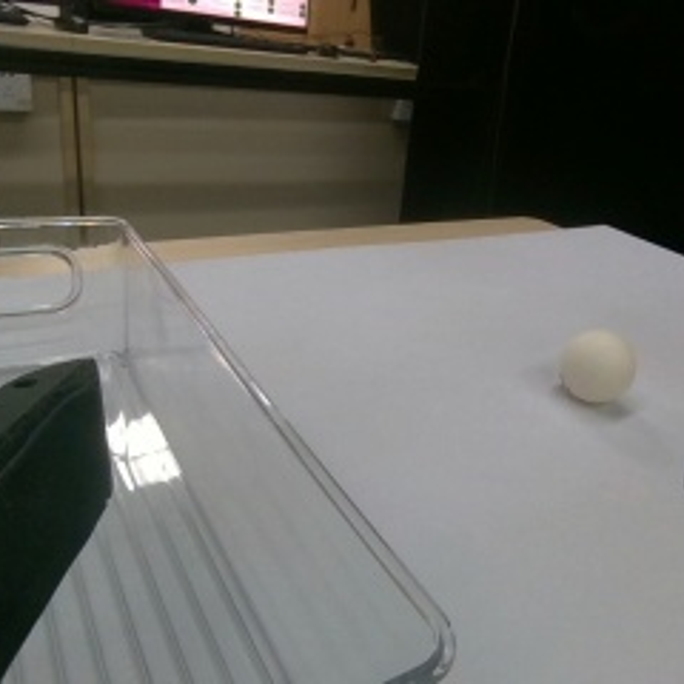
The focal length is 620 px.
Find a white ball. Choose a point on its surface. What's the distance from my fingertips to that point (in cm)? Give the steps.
Where the fingertips would meet: pixel (389, 383), depth ≈ 11.4 cm
White ball: pixel (599, 363), depth ≈ 32.0 cm
Forward = object depth - fingertip depth = 32.0 - 11.4 = 20.6 cm
Right of the fingertips ≈ 12.7 cm
Down from the fingertips ≈ 0.3 cm
Distance = √(forward² + right² + down²) = √(20.6² + 12.7² + 0.3²) = 24.2 cm
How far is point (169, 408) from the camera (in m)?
0.29
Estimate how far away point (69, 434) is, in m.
0.07
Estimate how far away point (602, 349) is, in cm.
32.2
